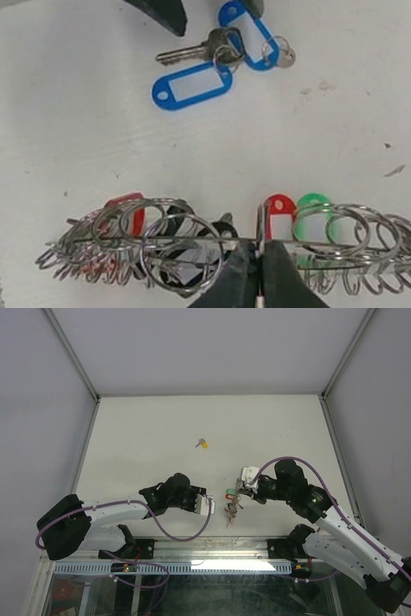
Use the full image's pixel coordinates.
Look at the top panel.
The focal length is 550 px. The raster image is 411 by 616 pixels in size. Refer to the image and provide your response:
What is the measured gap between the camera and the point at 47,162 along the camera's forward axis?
312 mm

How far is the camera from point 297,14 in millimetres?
347

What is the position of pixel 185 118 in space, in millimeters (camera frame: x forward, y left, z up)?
(324, 11, 20)

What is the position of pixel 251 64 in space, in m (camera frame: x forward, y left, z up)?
(0.333, -0.028, 0.054)

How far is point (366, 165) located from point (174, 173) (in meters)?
0.116

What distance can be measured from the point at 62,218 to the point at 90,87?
76 millimetres

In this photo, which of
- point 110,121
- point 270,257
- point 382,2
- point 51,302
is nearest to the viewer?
point 270,257

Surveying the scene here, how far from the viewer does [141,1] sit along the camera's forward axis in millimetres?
261

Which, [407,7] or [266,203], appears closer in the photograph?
[266,203]

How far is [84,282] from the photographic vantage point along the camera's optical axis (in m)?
0.297

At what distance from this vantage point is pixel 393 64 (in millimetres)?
343

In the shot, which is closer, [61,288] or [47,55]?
[61,288]

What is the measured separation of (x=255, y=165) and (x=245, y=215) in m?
0.031

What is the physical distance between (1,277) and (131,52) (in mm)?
144

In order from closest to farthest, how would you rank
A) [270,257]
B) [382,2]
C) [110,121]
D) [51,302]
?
[270,257], [51,302], [110,121], [382,2]

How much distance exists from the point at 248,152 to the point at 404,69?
11.7 cm

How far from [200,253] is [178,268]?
0.60 inches

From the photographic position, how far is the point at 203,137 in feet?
1.057

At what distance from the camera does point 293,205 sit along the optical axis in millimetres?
315

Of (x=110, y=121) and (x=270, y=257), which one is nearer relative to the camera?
(x=270, y=257)

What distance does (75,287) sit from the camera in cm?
29.6

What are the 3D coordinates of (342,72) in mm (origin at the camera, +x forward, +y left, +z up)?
(339, -86, 51)

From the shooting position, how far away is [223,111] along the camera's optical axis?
1.072 ft
